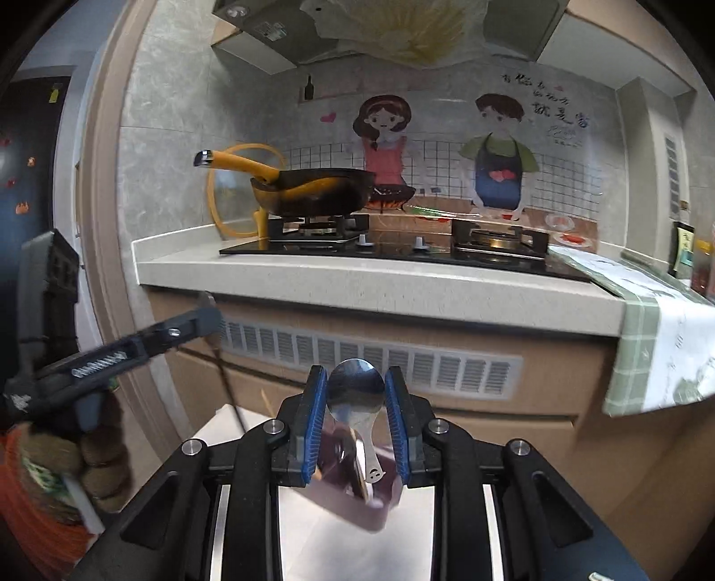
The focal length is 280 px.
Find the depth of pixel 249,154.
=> The camera is 721 millimeters from pixel 249,154.
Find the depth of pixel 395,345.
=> The camera is 386 millimeters from pixel 395,345.
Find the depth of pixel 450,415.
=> The camera is 405 millimeters from pixel 450,415.
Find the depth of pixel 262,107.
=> The camera is 819 millimeters from pixel 262,107.
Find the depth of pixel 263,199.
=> The camera is 570 millimeters from pixel 263,199.
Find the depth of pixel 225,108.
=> The camera is 654 millimeters from pixel 225,108.
